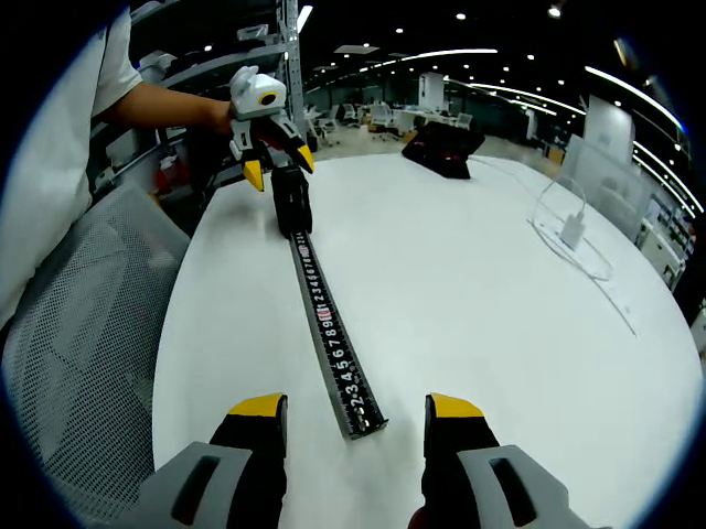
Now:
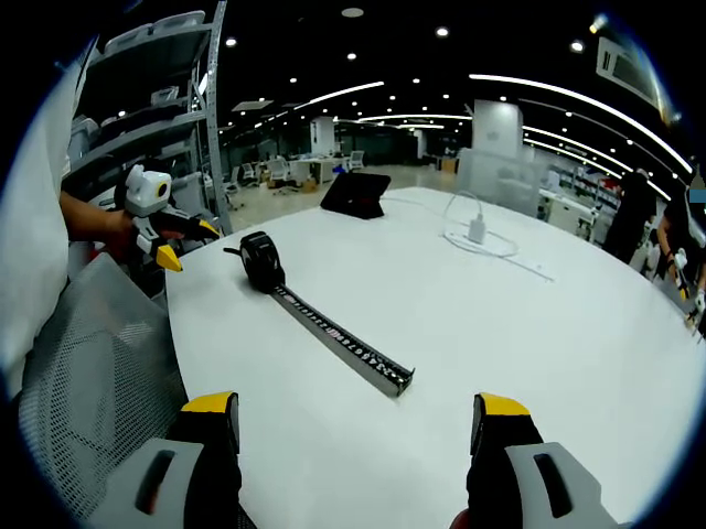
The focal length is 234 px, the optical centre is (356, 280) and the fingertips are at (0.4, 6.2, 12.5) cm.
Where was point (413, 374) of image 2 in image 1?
[385, 423]
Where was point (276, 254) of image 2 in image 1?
[305, 193]
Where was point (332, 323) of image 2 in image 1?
[331, 299]
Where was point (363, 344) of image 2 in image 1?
[349, 345]
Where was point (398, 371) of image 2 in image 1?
[370, 408]
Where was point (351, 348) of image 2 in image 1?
[331, 345]
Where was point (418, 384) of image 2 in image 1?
[388, 437]
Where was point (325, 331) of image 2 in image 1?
[316, 307]
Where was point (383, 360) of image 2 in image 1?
[360, 382]
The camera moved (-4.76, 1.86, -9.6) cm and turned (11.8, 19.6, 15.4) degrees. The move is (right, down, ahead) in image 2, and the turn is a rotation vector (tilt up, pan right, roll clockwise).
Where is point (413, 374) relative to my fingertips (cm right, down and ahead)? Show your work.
Same point in image 1: (385, 423)
Lens distortion: significant, but it mostly cancels in the depth
With the camera's turn undone = (385, 423) rotated by (-11.8, -19.6, -15.4) degrees = (353, 492)
Shift in y = 492 − 374 = 118 px
Pixels from centre = 492 − 280 = 212 px
Depth = (focal length × move down − pixels from centre × move ahead) / shift = (234 × 1.86 − 212 × (-9.6)) / 118 = (435.24 − (-2035.2)) / 118 = 2470.44 / 118 = 20.9 cm
Right of the camera ≈ 5.5 cm
Down from the camera ≈ 9.1 cm
From the fingertips = (right, down, depth) − fingertips = (5.5, 9.1, 20.9) − (0.4, 6.2, 12.5) = (5.1, 2.9, 8.4) cm
Would the fingertips close on that exact spot? no
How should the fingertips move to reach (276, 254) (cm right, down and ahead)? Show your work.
Same point in image 1: (305, 193)
Lens distortion: small
With the camera's turn undone = (305, 193) rotated by (-11.8, -19.6, -15.4) degrees = (198, 265)
Shift in x = 198 − 276 = -78 px
Pixels from centre = 198 − 356 = -158 px
Depth = (focal length × move right − pixels from centre × move ahead) / shift = (234 × (-4.76) − (-158) × (-9.6)) / (-78) = (-1113.84 − 1516.8) / (-78) = -2630.64 / (-78) = 33.7 cm
Right of the camera ≈ -12.1 cm
Down from the camera ≈ -4.0 cm
From the fingertips = (right, down, depth) − fingertips = (-12.1, -4.0, 33.7) − (0.4, 6.2, 12.5) = (-12.5, -10.2, 21.2) cm
Would the fingertips close on that exact spot? no
